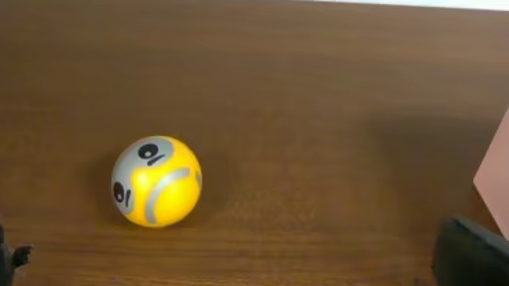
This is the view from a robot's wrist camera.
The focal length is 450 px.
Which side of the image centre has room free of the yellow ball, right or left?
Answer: Right
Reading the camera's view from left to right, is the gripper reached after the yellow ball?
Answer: Yes
